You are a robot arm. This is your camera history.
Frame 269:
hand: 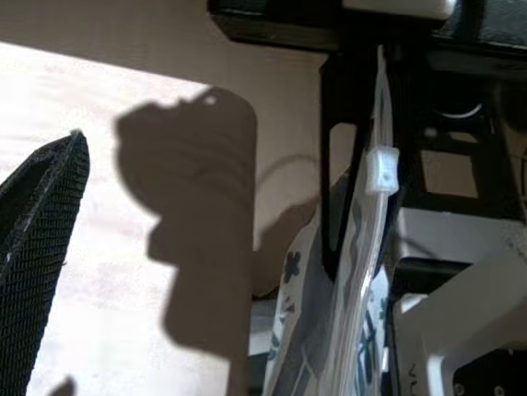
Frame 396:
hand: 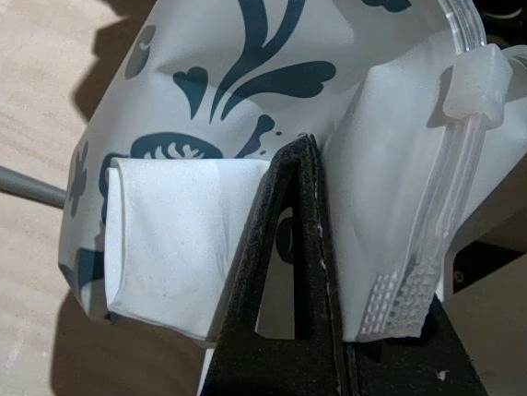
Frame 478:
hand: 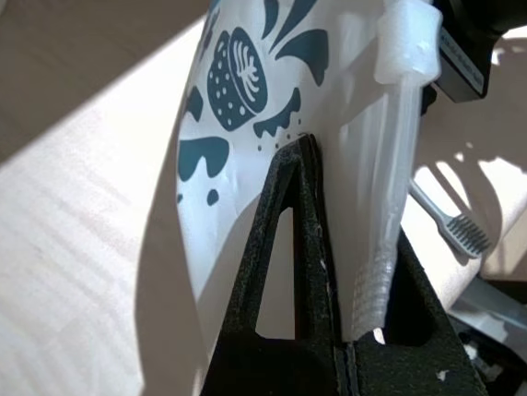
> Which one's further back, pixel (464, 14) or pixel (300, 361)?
pixel (464, 14)
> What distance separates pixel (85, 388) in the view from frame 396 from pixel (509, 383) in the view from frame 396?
about 27.5 cm
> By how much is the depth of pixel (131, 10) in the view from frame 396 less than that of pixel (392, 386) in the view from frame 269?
20.8 cm
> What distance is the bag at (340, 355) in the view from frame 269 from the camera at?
about 15.6 cm
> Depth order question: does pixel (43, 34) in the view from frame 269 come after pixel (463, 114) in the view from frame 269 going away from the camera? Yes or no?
yes
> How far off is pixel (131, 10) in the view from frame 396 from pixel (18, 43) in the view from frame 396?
about 5.9 cm
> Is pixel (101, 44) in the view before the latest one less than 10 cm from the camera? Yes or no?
no
